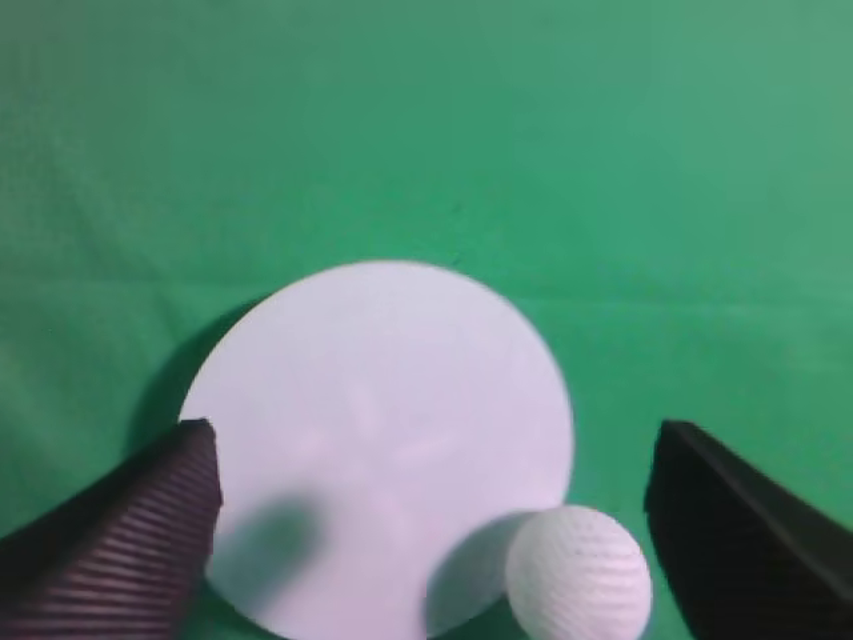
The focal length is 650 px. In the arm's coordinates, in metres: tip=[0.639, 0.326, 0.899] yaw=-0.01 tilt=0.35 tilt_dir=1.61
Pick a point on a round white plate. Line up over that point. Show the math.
Round white plate: at (380, 440)
Going straight down, the gripper lands at: (440, 398)
Offset right in the picture ≈ -0.018 m
Offset up in the picture ≈ -0.013 m
Picture right, in the arm's axes = (cos(yaw), sin(yaw)) = (cos(-0.01), sin(-0.01)) = (1.000, -0.010)
Picture up, in the arm's axes = (-sin(yaw), cos(yaw)) = (0.010, 1.000)
Move = offset right · picture right + offset up · picture up = -0.018 · (1.000, -0.010) + (-0.013) · (0.010, 1.000) = (-0.018, -0.013) m
New position = tip + move = (0.639, 0.326) + (-0.018, -0.013) = (0.621, 0.313) m
Distance to move = √((-0.018)² + (-0.013)²) = 0.022 m
Lined up already (within 0.02 m)? 0.022 ≥ 0.02, so no
